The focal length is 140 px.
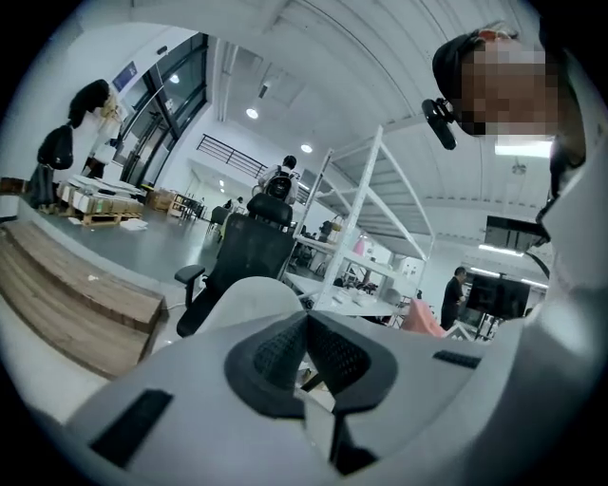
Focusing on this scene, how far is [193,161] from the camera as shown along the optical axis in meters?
4.655

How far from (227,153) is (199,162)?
1307mm

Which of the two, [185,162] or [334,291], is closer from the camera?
[334,291]

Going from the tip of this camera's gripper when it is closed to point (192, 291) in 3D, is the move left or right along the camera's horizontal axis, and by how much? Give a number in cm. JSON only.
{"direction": "left", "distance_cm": 59.2}

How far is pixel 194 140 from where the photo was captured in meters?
4.007

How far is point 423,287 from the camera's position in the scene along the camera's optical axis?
406.1cm

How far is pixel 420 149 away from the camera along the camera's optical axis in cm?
153.1

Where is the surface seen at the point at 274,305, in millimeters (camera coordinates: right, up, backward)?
(-110, -235, -471)

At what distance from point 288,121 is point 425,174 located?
4837 mm

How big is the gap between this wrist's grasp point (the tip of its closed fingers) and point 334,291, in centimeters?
126.8

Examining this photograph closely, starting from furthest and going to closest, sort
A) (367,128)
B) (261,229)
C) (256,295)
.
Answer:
1. (367,128)
2. (261,229)
3. (256,295)

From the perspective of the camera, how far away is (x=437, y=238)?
11.683 feet

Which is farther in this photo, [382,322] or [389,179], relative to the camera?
[382,322]

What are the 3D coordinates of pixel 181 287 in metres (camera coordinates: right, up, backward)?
(-0.966, -0.376, -0.874)

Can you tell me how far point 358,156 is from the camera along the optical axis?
3.557ft

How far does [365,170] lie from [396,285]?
7.087ft

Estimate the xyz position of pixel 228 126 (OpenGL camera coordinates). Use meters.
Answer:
(-3.434, 5.067, -4.891)

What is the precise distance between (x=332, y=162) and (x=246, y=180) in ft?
19.137

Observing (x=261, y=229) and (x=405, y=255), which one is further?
(x=405, y=255)

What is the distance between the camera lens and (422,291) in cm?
403.1

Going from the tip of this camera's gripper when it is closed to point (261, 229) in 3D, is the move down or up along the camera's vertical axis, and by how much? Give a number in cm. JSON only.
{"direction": "up", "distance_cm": 12.7}

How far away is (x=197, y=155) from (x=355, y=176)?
6.739m

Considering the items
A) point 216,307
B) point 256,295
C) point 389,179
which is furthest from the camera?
point 389,179

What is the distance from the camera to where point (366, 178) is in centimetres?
79.4

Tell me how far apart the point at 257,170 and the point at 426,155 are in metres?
6.335

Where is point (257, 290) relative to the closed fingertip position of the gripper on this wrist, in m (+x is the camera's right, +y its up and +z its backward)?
(-0.166, -0.120, -0.335)

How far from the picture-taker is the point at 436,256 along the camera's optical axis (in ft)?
13.091
